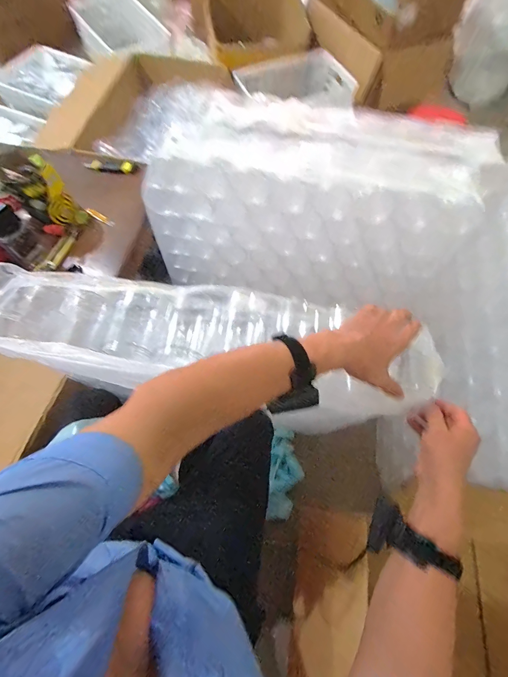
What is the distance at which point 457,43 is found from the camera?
1794mm

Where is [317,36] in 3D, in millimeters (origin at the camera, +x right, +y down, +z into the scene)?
(335, -1594, 1592)

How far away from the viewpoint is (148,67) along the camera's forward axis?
1393 mm

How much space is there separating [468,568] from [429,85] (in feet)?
7.543

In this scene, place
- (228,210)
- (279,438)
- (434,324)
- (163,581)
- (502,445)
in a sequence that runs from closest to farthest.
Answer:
(163,581) → (502,445) → (228,210) → (434,324) → (279,438)

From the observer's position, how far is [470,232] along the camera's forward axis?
63.9 centimetres

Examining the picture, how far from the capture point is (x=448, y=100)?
1911 millimetres

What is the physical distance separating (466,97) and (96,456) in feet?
8.985

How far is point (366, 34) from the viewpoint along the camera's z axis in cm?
145.1

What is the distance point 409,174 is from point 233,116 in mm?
390

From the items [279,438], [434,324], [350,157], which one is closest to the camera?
[350,157]

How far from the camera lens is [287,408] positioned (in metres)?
0.400

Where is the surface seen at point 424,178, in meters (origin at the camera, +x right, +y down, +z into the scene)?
(0.334, -0.315, 0.591)

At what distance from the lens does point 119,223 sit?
34.79 inches

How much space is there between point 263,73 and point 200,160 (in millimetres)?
1338

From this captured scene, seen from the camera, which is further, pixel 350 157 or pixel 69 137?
pixel 69 137

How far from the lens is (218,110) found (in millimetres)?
659

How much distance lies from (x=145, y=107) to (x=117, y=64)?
257mm

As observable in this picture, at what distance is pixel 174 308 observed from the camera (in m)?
0.492

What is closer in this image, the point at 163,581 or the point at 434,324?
the point at 163,581

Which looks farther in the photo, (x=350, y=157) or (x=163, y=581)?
(x=350, y=157)

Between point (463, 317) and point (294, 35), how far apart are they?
5.894 feet

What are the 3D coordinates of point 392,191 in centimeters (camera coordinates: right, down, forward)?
(27.4, -29.1, 59.8)
